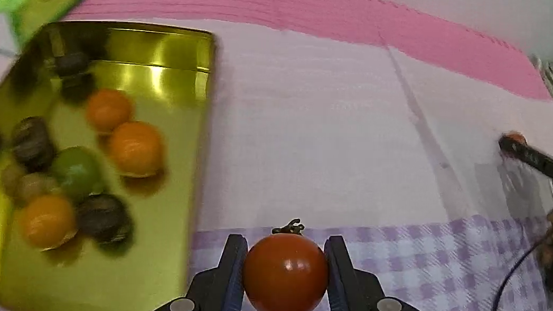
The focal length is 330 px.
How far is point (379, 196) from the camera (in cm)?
26.8
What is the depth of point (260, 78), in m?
0.308
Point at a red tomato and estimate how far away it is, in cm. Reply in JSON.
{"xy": [286, 276], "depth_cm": 9.7}
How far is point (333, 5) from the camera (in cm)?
43.5
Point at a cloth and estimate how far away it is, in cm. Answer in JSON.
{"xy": [315, 131], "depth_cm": 28.8}
